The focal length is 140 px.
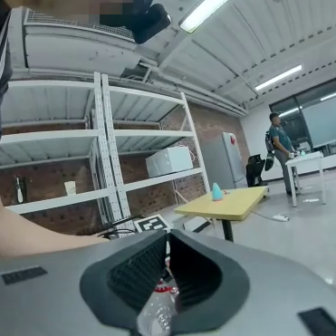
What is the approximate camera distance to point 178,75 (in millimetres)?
2421

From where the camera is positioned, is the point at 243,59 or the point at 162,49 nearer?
the point at 162,49

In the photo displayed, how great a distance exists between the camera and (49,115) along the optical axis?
3.555 feet

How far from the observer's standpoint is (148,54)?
1735 mm

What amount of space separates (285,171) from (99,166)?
3247 mm

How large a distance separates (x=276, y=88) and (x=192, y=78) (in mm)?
3261

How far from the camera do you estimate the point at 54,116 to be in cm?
112.8

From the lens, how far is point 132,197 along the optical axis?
1.666 m

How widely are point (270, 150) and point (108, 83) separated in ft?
10.505

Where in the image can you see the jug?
[157,313]

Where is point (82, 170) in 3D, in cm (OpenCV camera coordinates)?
(-95.2, 3.5, 135.8)

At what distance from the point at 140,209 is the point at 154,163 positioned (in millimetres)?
654

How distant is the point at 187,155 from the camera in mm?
1443

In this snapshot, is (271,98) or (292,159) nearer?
(292,159)

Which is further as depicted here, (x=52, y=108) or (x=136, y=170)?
(x=136, y=170)

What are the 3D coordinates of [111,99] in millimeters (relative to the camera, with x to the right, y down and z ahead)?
(-551, -674, 1187)

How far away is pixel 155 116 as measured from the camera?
184.3 centimetres

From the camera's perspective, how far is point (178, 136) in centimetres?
141.7
